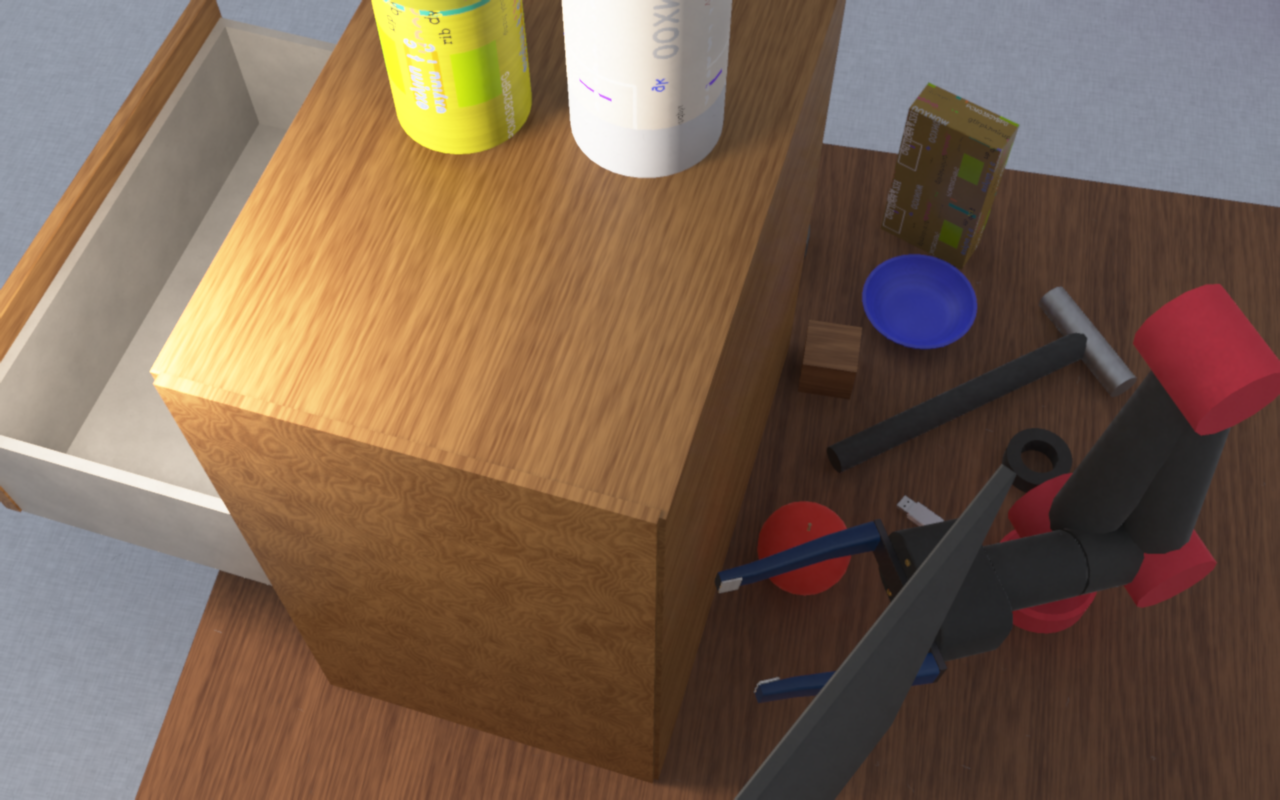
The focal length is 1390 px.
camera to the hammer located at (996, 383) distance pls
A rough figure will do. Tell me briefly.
About 1.2m from the camera.
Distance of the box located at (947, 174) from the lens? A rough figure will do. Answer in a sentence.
It's 1.2m away.
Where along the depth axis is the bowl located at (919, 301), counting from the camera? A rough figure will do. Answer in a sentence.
I'd say 1.3m.
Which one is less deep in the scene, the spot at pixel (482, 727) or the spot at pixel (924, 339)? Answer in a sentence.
The spot at pixel (482, 727) is closer to the camera.
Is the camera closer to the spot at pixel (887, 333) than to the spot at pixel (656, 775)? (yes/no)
no
